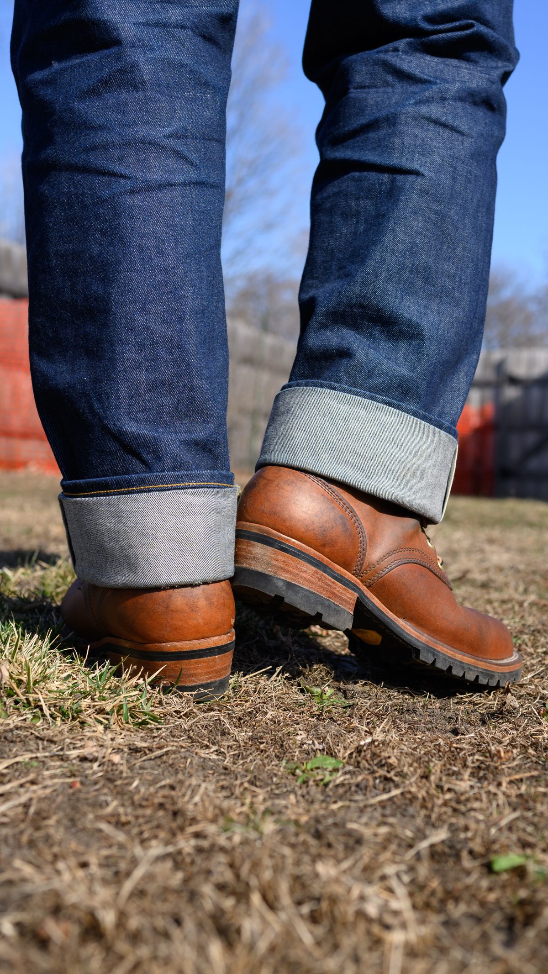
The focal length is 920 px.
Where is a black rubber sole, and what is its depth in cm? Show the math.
Pixel: (361, 620)
Edges: (234, 576), (515, 681)
Span in pixels = sqrt((515 - 234)^2 + (681 - 576)^2) = 300 px
True span: about 29.8 cm
Depth = focal length * true span / span in pixels = 920 * 29.8 / 300 = 91.4 cm
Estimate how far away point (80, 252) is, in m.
0.828
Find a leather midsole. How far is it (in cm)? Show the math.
Pixel: (337, 587)
Edges: (235, 534), (512, 670)
Span in pixels = sqrt((512 - 235)^2 + (670 - 534)^2) = 309 px
True span: about 29.7 cm
Depth = focal length * true span / span in pixels = 920 * 29.7 / 309 = 88.4 cm
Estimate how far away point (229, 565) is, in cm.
88.6
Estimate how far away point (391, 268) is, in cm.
90.7
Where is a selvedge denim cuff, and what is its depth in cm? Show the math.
Pixel: (362, 446)
Edges: (271, 413), (452, 479)
Span in pixels = sqrt((452 - 271)^2 + (479 - 413)^2) = 193 px
True span: about 19.0 cm
Depth = focal length * true span / span in pixels = 920 * 19.0 / 193 = 90.6 cm
